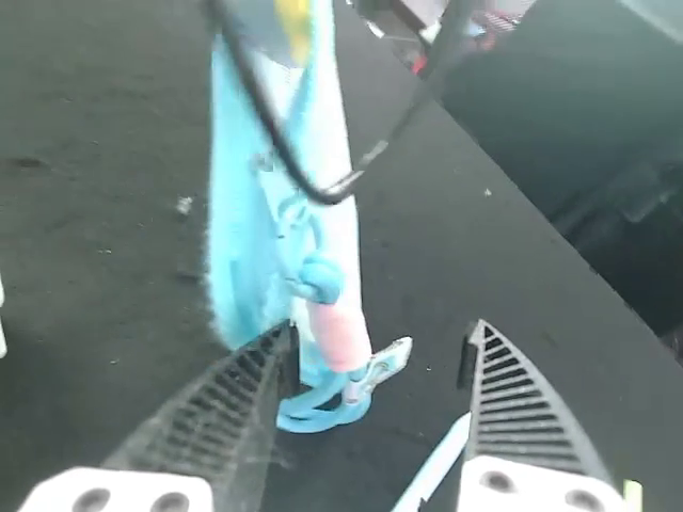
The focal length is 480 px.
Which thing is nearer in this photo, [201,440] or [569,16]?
[201,440]

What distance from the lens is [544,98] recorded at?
0.70m

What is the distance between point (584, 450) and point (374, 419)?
0.21 metres

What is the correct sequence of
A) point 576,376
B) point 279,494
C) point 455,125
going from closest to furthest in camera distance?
point 279,494, point 576,376, point 455,125

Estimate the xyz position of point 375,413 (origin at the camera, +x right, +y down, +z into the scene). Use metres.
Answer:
(0.024, 0.097, 0.289)

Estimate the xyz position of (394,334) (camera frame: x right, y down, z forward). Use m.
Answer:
(0.041, 0.057, 0.331)

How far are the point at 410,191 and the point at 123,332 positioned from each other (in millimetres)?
266

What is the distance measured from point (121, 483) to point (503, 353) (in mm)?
83

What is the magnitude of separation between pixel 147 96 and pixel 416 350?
28.5cm

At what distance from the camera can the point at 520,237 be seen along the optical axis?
0.45 m

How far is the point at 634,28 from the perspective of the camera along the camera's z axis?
58.7cm

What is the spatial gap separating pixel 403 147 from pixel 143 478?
42.7 cm

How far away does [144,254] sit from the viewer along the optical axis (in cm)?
29.8

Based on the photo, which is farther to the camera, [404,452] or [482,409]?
[404,452]

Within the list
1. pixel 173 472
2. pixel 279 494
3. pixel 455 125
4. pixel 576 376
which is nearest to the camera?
pixel 173 472

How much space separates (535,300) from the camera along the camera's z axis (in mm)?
400

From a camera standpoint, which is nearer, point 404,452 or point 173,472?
point 173,472

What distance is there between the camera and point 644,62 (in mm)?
599

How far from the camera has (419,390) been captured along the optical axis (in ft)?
1.01

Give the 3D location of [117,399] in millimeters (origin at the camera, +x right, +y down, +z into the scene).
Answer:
(-109, 75, 244)

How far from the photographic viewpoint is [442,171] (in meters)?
0.47

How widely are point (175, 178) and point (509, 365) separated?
0.953ft

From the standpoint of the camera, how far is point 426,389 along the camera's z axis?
31.1 cm
